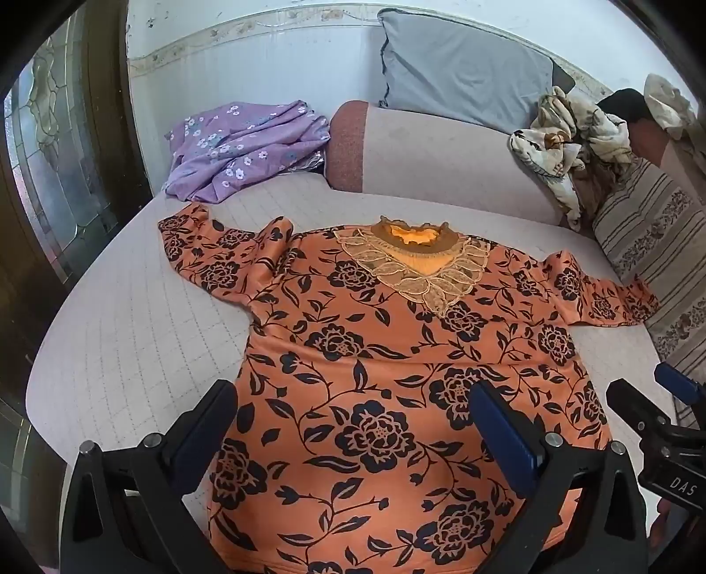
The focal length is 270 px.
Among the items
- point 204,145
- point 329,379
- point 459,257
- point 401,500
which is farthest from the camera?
point 204,145

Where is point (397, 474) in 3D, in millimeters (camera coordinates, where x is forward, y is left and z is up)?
(209, -41, -157)

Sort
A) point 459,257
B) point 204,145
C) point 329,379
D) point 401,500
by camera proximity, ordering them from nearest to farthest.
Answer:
point 401,500 → point 329,379 → point 459,257 → point 204,145

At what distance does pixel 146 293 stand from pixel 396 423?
1.378 ft

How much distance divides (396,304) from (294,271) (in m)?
0.156

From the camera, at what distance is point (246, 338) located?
314 mm

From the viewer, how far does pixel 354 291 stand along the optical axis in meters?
0.376

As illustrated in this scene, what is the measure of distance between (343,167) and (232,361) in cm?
54.0

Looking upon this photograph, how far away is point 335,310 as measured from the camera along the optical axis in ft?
1.147

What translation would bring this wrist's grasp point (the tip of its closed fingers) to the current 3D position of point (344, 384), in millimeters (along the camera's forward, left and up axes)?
(135, 8, -49)

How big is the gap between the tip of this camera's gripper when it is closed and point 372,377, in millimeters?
146

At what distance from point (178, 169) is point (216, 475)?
2.293 ft

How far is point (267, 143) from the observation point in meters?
0.572

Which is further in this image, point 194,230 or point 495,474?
point 194,230

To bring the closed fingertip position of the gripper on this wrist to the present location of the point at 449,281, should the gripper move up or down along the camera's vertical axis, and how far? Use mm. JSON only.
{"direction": "up", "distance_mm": 65}

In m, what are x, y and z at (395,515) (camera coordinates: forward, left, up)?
(0.183, -0.037, -0.189)

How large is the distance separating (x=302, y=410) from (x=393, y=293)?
204 millimetres

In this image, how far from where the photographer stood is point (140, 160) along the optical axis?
744 mm

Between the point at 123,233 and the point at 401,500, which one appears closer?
the point at 401,500

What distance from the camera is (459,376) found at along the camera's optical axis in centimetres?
27.5

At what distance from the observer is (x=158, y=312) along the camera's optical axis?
32.9 centimetres

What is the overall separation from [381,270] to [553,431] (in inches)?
13.07

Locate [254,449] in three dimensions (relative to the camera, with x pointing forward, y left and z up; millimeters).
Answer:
(217, 92, -140)

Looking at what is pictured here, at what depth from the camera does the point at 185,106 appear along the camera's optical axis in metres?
0.690

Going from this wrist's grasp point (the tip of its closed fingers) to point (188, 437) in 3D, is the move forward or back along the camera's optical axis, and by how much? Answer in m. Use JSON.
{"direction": "back", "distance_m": 0.064}

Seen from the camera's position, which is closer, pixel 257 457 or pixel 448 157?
pixel 257 457

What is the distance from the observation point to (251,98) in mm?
704
